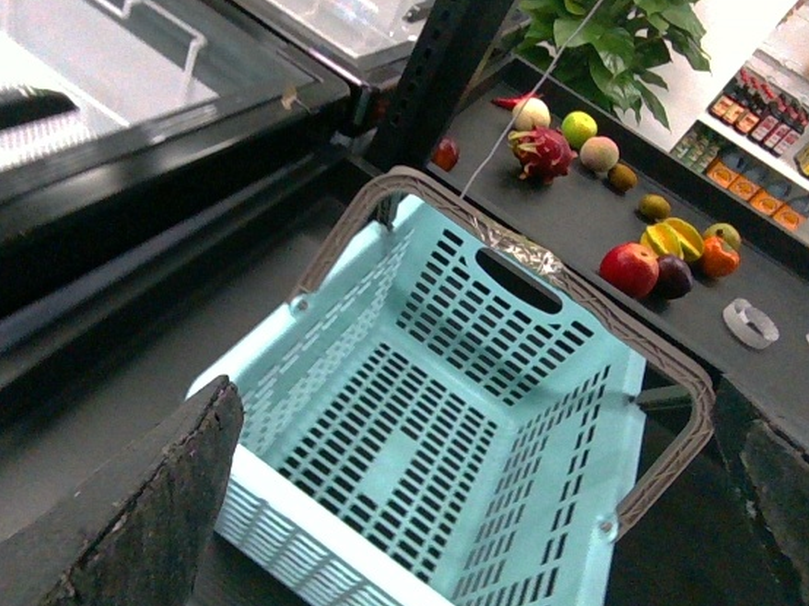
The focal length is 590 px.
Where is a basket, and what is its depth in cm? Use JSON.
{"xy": [434, 469], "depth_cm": 62.1}
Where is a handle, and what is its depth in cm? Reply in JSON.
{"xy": [376, 199], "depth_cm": 41.6}
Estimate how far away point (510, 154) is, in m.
1.260
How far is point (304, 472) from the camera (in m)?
0.567
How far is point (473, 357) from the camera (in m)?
0.698
